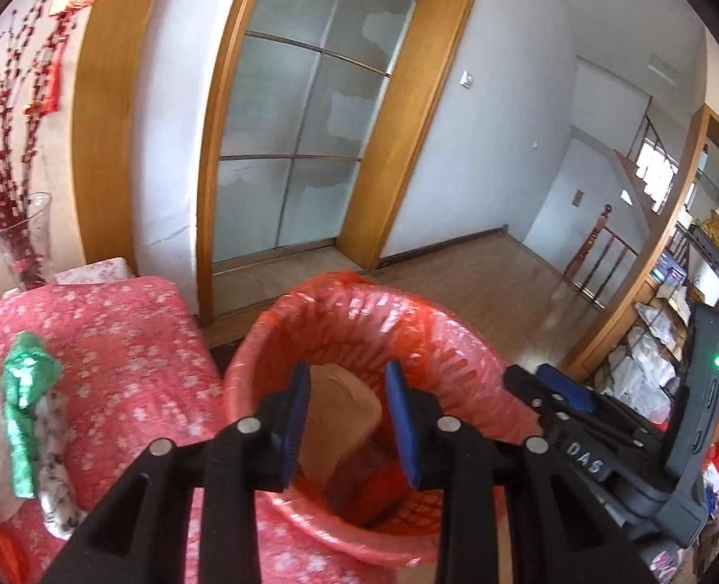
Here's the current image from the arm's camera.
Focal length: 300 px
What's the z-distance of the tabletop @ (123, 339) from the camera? Roughly 192mm from the viewpoint.
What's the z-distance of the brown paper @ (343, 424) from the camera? Roughly 297mm from the viewpoint.
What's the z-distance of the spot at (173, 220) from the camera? Roughly 726mm from the viewpoint.
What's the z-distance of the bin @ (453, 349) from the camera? Roughly 345mm from the viewpoint.
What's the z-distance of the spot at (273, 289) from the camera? Roughly 1366mm from the viewpoint.
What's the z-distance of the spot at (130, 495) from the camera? Roughly 44mm from the viewpoint.
